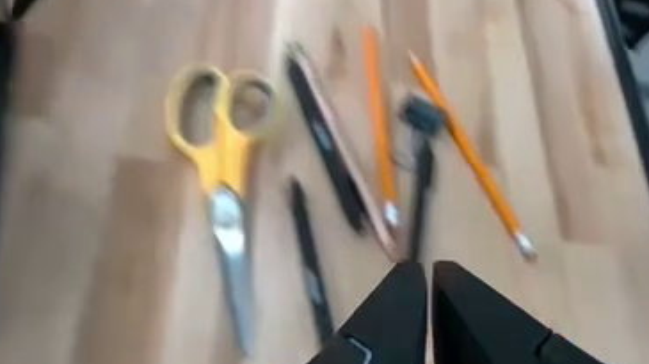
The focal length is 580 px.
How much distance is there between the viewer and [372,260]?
378mm

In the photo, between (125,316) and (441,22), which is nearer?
(125,316)

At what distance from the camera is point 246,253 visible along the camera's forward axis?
14.37 inches

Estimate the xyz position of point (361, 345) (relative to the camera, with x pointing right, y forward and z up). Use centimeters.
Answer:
(0.5, 7.0, -2.0)

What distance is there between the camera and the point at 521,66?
49.6cm

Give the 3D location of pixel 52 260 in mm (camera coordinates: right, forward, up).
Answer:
(-151, 339, -44)

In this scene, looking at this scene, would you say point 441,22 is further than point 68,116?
Yes

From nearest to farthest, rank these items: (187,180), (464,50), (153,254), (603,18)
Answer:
(153,254), (187,180), (464,50), (603,18)

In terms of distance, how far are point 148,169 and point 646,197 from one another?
0.388m

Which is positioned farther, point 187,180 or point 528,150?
point 528,150

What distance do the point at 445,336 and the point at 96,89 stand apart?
0.362m

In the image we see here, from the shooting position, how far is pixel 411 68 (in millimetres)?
466

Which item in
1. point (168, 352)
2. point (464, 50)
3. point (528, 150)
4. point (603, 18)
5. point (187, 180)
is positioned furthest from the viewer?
point (603, 18)

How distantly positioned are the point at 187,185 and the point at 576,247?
284mm

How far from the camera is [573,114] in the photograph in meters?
0.481

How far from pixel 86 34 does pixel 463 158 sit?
0.283 meters

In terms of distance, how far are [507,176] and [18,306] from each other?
13.04 inches

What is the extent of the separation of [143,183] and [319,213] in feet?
0.367

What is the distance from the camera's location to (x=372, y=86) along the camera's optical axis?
1.465 ft

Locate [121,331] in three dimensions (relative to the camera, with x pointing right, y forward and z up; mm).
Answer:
(-110, 328, -82)

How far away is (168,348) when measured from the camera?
327 mm

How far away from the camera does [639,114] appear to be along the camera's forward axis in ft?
1.644

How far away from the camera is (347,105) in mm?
435
